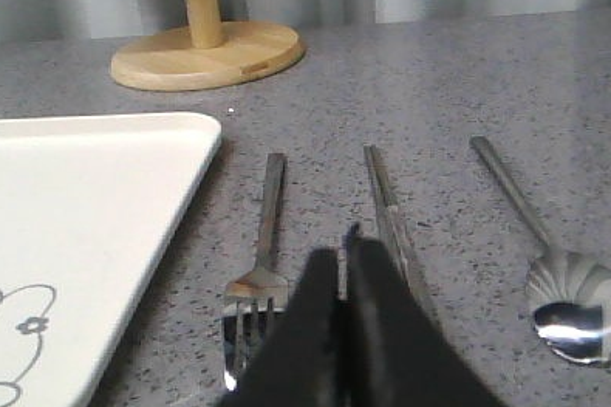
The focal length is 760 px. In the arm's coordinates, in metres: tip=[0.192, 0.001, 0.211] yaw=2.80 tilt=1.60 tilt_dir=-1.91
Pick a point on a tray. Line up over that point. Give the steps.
Tray: at (0, 188)
Going straight down, the gripper lands: below the picture
Gap right in the picture ≈ -0.191 m
Gap up in the picture ≈ 0.265 m
Picture right, in the arm's axes = (cos(yaw), sin(yaw)) = (cos(2.80), sin(2.80)) = (-0.942, 0.335)
Picture up, in the arm's axes = (-sin(yaw), cos(yaw)) = (-0.335, -0.942)
Move = gap right * picture right + gap up * picture up = -0.191 * (-0.942, 0.335) + 0.265 * (-0.335, -0.942) = (0.091, -0.314) m
Goal = tip + move = (0.192, 0.001) + (0.091, -0.314) = (0.283, -0.313) m
Length of the move = sqrt(0.091^2 + (-0.314)^2) = 0.327 m
Lined up already (within 0.02 m)? 0.327 >= 0.02, so no
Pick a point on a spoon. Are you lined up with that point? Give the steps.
Spoon: at (585, 304)
Going straight down, the gripper lands: below the picture
Gap right in the picture ≈ 0.078 m
Gap up in the picture ≈ 0.138 m
Picture right, in the arm's axes = (cos(yaw), sin(yaw)) = (cos(2.80), sin(2.80)) = (-0.942, 0.335)
Picture up, in the arm's axes = (-sin(yaw), cos(yaw)) = (-0.335, -0.942)
Move = gap right * picture right + gap up * picture up = 0.078 * (-0.942, 0.335) + 0.138 * (-0.335, -0.942) = (-0.120, -0.104) m
Goal = tip + move = (0.192, 0.001) + (-0.120, -0.104) = (0.072, -0.103) m
Length of the move = sqrt((-0.120)^2 + (-0.104)^2) = 0.159 m
Lined up (within 0.02 m)? 0.159 >= 0.02, so no
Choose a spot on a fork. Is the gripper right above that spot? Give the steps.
Fork: at (259, 273)
Going straight down, the gripper lands: below the picture
Gap right in the picture ≈ -0.041 m
Gap up in the picture ≈ 0.152 m
Picture right, in the arm's axes = (cos(yaw), sin(yaw)) = (cos(2.80), sin(2.80)) = (-0.942, 0.335)
Picture up, in the arm's axes = (-sin(yaw), cos(yaw)) = (-0.335, -0.942)
Move = gap right * picture right + gap up * picture up = -0.041 * (-0.942, 0.335) + 0.152 * (-0.335, -0.942) = (-0.012, -0.157) m
Goal = tip + move = (0.192, 0.001) + (-0.012, -0.157) = (0.180, -0.156) m
Length of the move = sqrt((-0.012)^2 + (-0.157)^2) = 0.157 m
Lined up (within 0.02 m)? 0.157 >= 0.02, so no
